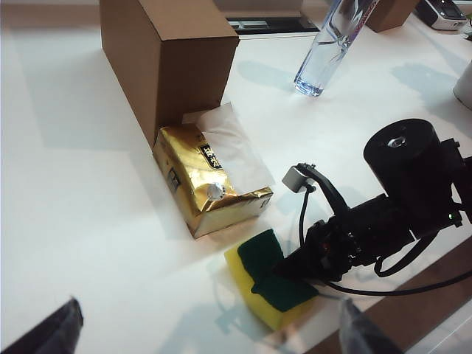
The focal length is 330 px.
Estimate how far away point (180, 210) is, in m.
0.420
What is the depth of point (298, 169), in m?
0.364
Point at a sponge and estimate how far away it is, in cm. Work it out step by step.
Location: (277, 299)
Edge pixels: (242, 243), (296, 318)
Span in the image = sqrt((296 - 242)^2 + (318 - 243)^2) = 92 px
Actual span: about 10.4 cm
Distance from the camera = focal length * actual span / span in the image = 330 * 10.4 / 92 = 37.3 cm
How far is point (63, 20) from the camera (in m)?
0.574
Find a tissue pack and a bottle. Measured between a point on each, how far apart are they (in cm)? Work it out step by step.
Tissue pack: pixel (210, 204), depth: about 37.1 cm
Bottle: pixel (348, 15), depth: about 53.5 cm
Difference in the image plane: about 35.3 cm
Depth difference = 53.5 - 37.1 = 16.4 cm
Total distance = sqrt(difference in the image plane^2 + depth difference^2) = sqrt(35.3^2 + 16.4^2) = 38.9 cm
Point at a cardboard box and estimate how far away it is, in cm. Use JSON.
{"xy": [391, 14], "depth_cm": 91.3}
